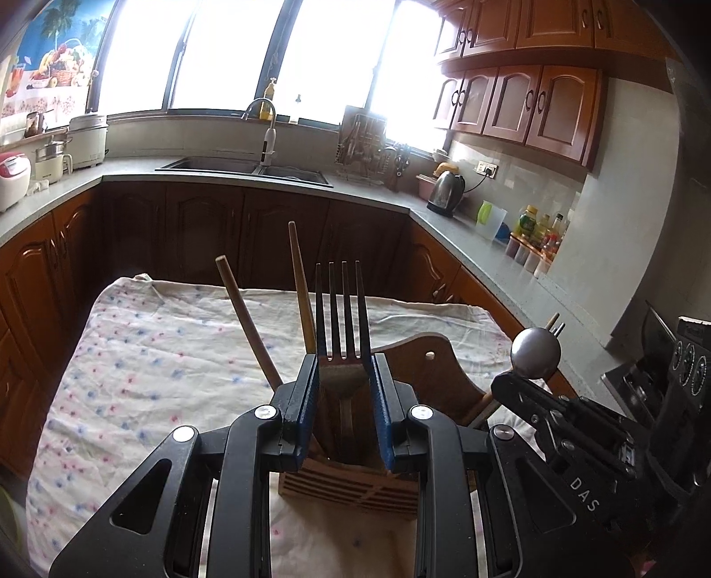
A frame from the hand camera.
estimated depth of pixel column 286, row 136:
4.5 feet
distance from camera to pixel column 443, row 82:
4.2 feet
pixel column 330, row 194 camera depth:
3.5 feet
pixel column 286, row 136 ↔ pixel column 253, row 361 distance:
4.7 feet
